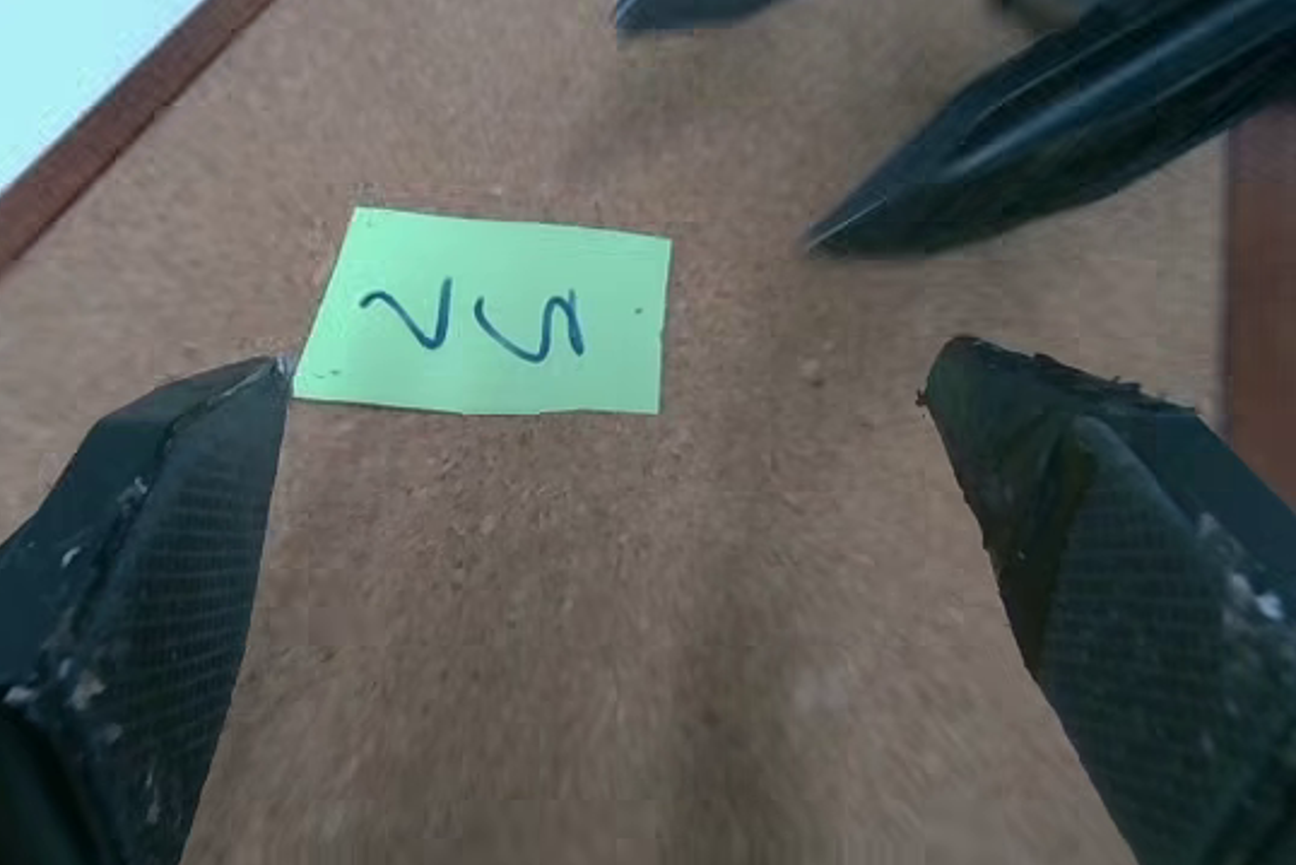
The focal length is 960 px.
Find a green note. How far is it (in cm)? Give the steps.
Position in the image: (473, 316)
Endpoints: (323, 302), (661, 332)
Span in pixels = sqrt((661 - 323)^2 + (332 - 302)^2) = 339 px
Actual span ≈ 7.5 cm
Distance = focal length * actual span / span in pixels = 960 * 7.5 / 339 = 21.2 cm
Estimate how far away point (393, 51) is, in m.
0.264
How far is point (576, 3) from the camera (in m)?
0.274
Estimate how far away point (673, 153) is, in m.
0.237
